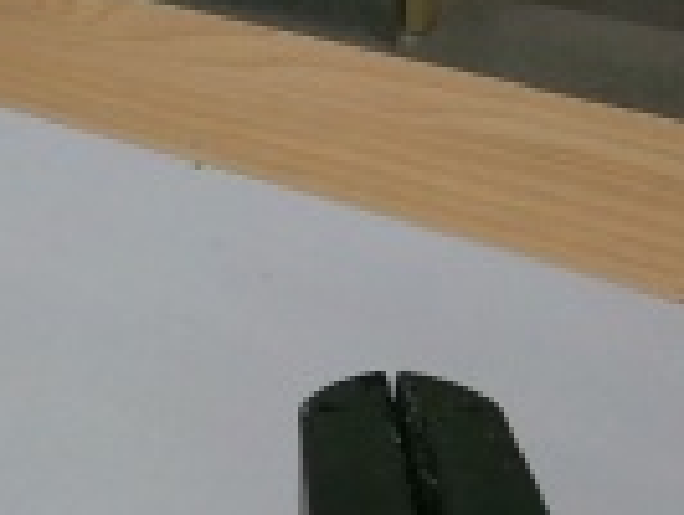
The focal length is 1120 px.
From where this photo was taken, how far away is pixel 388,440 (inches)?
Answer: 3.8
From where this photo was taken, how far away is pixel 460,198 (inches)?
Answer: 12.7
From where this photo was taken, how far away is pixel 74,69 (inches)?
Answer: 14.7
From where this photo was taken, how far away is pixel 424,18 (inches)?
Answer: 59.3
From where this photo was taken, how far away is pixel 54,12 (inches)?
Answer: 15.7
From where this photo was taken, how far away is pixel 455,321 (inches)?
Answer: 10.1
